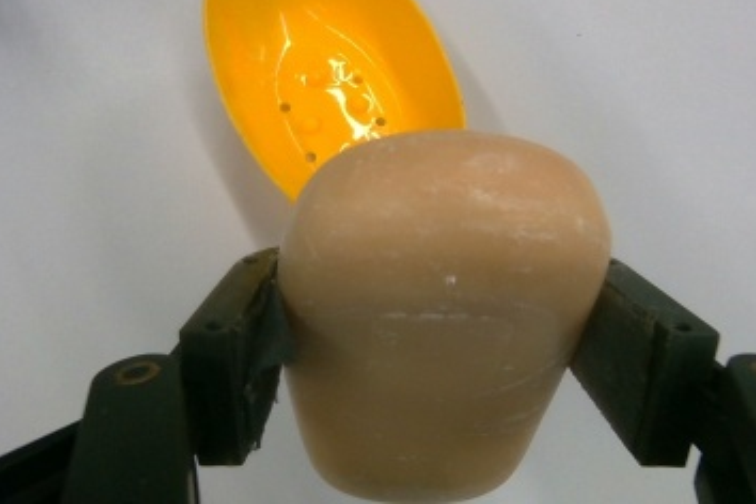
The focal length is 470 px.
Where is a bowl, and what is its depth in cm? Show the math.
Location: (327, 82)
Opposite edges: (225, 106), (427, 19)
Span in the image = sqrt((427 - 225)**2 + (106 - 19)**2) = 220 px
True span ~ 8.3 cm
Depth = focal length * true span / span in the image = 470 * 8.3 / 220 = 17.7 cm
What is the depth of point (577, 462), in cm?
18.9
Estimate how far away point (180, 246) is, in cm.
19.9
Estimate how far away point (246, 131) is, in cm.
15.9
